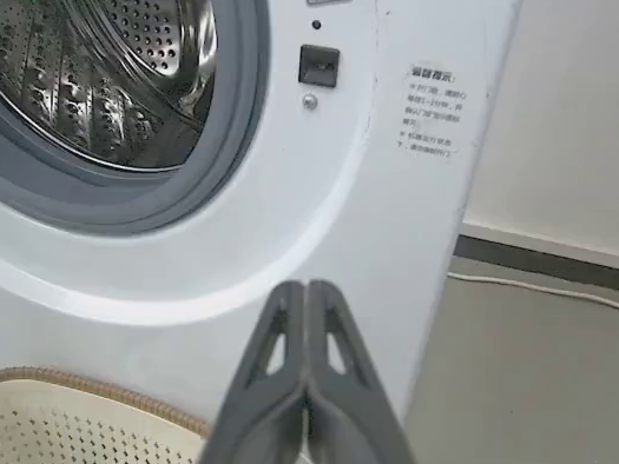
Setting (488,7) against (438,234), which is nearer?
(488,7)

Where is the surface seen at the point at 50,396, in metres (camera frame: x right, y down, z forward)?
(-0.258, 0.163, 0.552)

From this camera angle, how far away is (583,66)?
77.8 centimetres

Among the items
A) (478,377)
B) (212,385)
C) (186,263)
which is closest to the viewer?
(186,263)

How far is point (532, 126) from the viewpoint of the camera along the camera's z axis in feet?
2.756

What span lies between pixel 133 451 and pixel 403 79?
45.5cm

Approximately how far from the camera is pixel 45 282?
20.36 inches

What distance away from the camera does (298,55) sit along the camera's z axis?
335 mm

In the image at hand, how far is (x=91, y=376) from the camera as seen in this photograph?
21.53 inches

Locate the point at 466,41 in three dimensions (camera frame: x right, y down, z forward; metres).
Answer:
(0.075, -0.092, 0.285)

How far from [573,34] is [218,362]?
2.037ft

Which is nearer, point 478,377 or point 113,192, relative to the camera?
point 113,192

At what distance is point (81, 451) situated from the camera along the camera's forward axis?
585 millimetres

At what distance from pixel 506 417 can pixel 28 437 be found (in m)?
0.566

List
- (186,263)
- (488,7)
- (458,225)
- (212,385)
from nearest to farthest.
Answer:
(488,7), (458,225), (186,263), (212,385)

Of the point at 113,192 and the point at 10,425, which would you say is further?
the point at 10,425

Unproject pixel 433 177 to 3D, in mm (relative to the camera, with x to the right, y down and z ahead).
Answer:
(69, -31, 328)

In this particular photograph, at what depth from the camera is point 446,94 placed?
0.987ft

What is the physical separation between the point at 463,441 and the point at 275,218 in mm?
451

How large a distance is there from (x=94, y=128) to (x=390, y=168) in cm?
40.1

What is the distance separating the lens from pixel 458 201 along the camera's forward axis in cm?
33.2

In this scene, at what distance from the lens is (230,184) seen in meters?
0.401

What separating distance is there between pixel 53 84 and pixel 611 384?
0.787 meters
